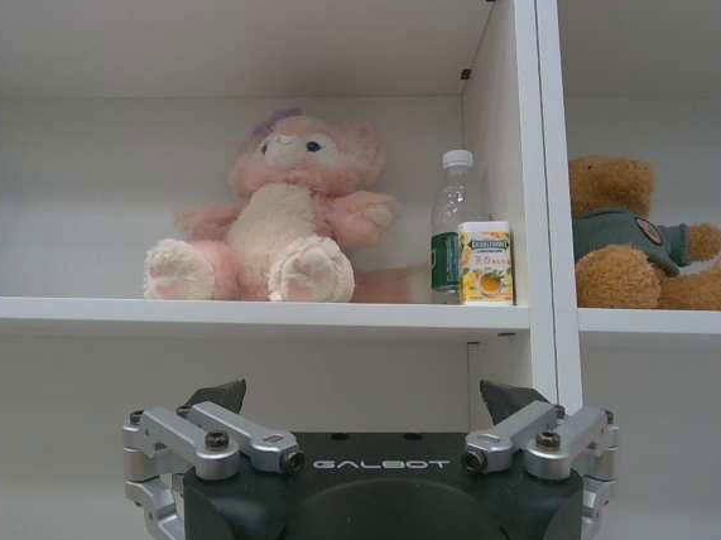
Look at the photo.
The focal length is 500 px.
### Please give distance of the small bottle at column 450, row 228 from the pink plush at column 280, row 222. Use cm. Return JSON.
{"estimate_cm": 17.4}

### I want to know how far the pink plush at column 280, row 222 is from the camera. Use cm. Return JSON.
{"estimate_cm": 51.7}

### Camera distance of the spot at column 100, row 374 (cm)? Return JSON.
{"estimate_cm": 61.9}

### What depth does the camera see the spot at column 159, row 370 at (cm)? Return JSON.
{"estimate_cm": 62.0}

### How far does the small bottle at column 450, row 228 lie from the point of view of this shot (cm)? Return JSON.
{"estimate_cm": 50.4}

### What's the spatial distance between the spot at column 398, row 114 and the spot at column 1, row 524 (cm)? Return JSON.
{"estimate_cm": 73.3}

### Distance from camera to the spot at column 1, row 524: does it exceed 100 centimeters? Return JSON.
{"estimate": false}

### I want to know how far the spot at column 398, row 114 is from the camera. Use cm. Return JSON.
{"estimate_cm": 68.5}

